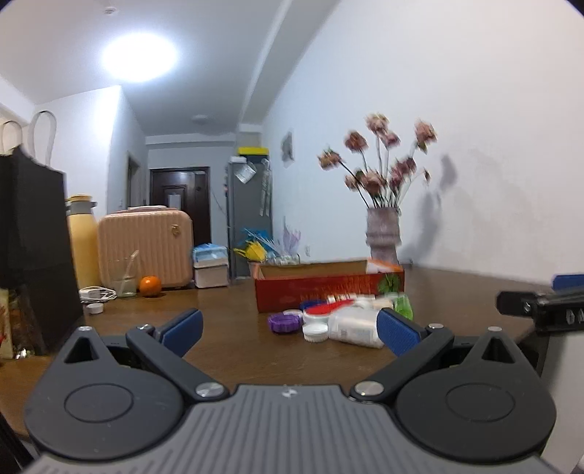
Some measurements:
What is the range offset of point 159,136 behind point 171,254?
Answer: 360.9 centimeters
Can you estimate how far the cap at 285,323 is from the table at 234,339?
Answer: 8.6 centimeters
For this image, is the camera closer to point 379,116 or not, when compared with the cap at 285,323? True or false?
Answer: False
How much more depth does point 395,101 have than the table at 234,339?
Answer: 70.5 centimeters
